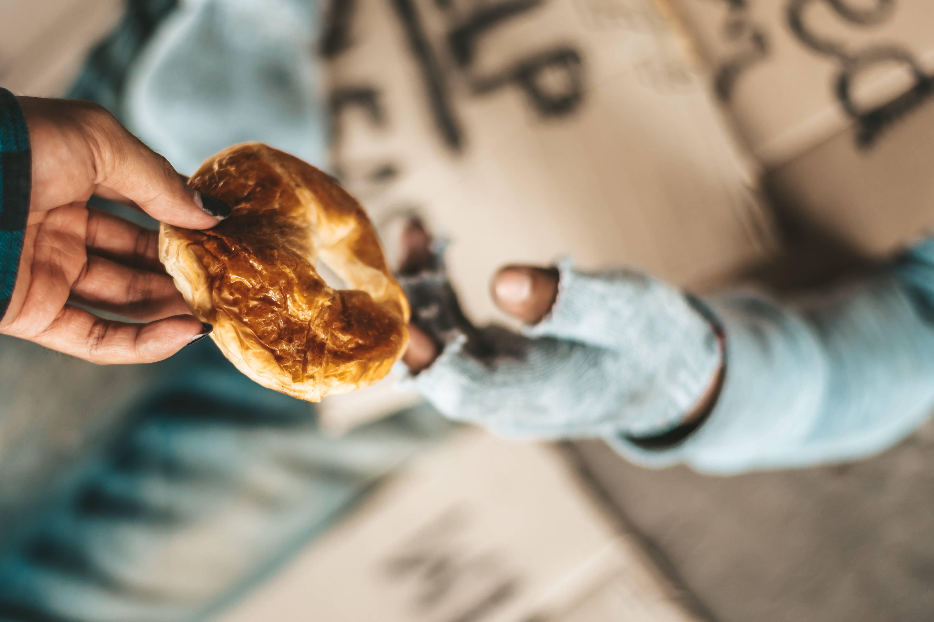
How far off is the golden brown bread roll seen at (286, 279) from whoever took this picture? No need to be exact. Reply in plain English. 33 cm from the camera.
Tell me how far into the scene the surface at (39, 250) sits, measured from the camera. No need to be exact. Reply in plain English. Looks like 35 cm.
How far does the camera sit from the surface at (603, 371)? No need to be exact. Reply in plain English. 42 cm or so.
between the surface at (350, 344) and the surface at (772, 385) which is further from camera
Reply in plain English. The farther one is the surface at (772, 385).
